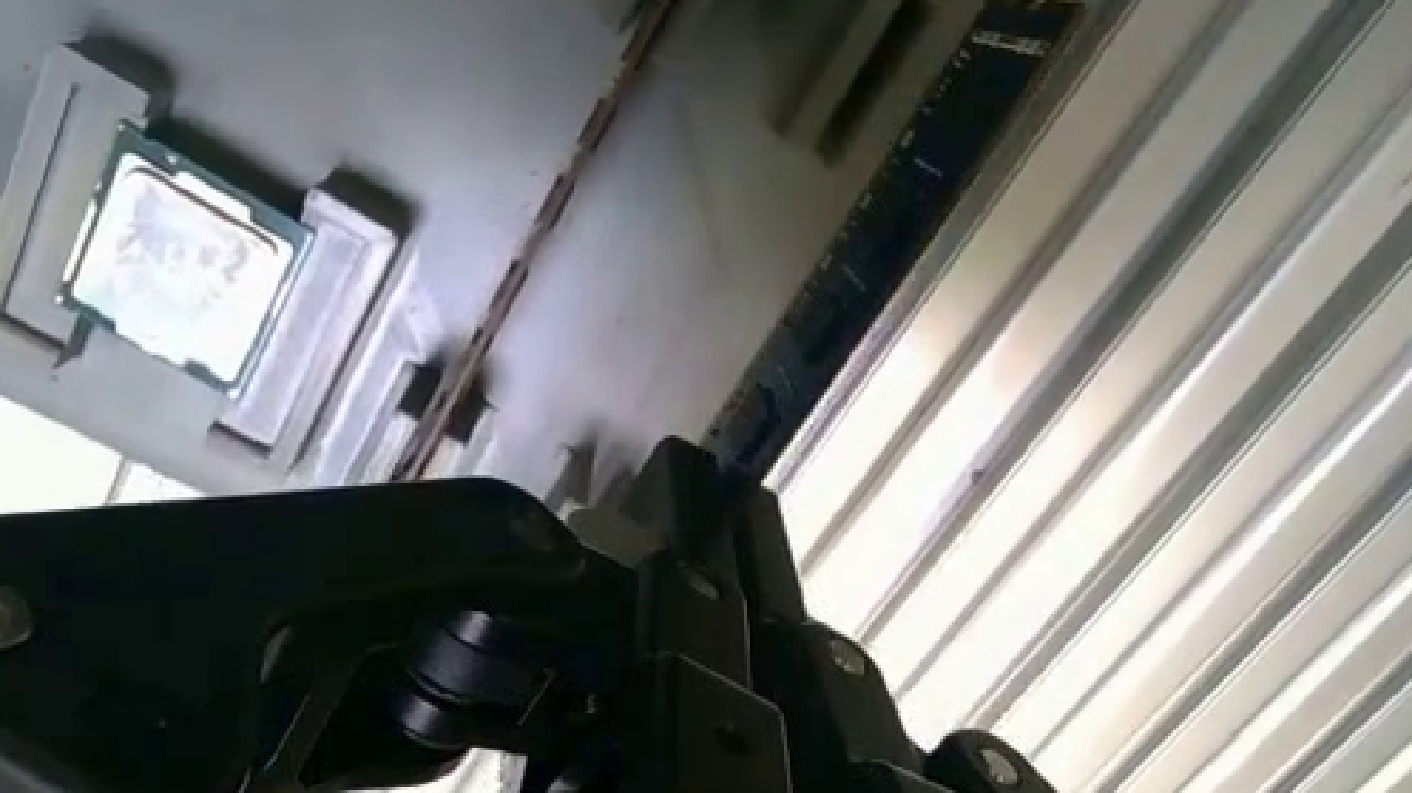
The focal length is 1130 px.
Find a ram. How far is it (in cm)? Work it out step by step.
Position in the image: (893, 214)
Edges: (730, 466), (1041, 0)
Apparent size = sqrt((1041 - 730)^2 + (466 - 0)^2) = 560 px
Real size: about 7.1 cm
Distance from the camera = focal length * real size / apparent size = 1130 * 7.1 / 560 = 14.3 cm
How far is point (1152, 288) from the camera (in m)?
0.226
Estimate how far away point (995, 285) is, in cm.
22.5
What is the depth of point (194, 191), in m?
0.197
